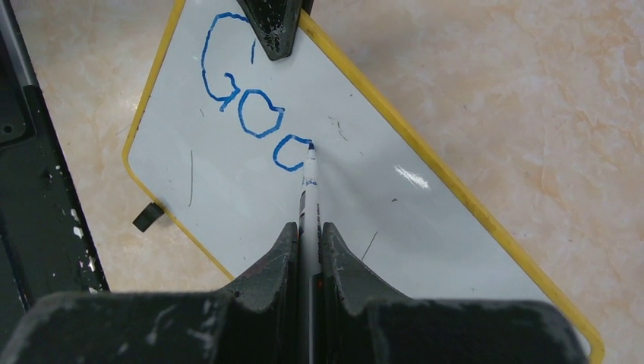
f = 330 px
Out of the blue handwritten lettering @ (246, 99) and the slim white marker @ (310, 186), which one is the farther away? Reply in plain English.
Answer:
Of the two, the blue handwritten lettering @ (246, 99) and the slim white marker @ (310, 186), the farther is the blue handwritten lettering.
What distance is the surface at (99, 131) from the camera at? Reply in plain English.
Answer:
The surface at (99, 131) sits 31.1 cm from the camera.
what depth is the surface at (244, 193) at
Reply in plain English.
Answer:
The distance between the lens and the surface at (244, 193) is 22.8 cm.
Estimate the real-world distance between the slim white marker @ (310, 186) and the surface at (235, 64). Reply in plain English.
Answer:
Going straight from the slim white marker @ (310, 186) to the surface at (235, 64) covers 8.3 cm.
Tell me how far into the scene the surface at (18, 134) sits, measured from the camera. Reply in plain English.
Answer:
From the lens, the surface at (18, 134) is about 29.4 cm away.
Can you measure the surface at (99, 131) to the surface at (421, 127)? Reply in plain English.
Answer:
The estimated distance from the surface at (421, 127) to the surface at (99, 131) is 32.0 cm.
